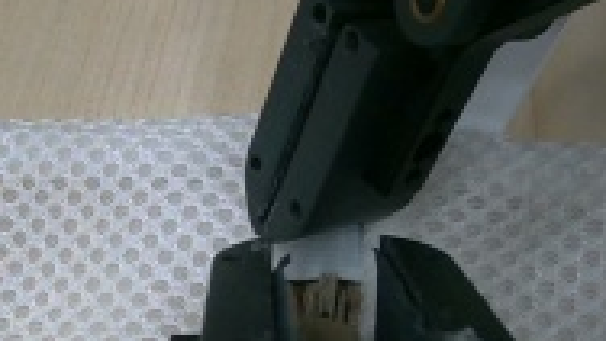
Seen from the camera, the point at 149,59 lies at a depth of 15 cm.
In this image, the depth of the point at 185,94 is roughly 14 cm.
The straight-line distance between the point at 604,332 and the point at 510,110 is 4 cm.
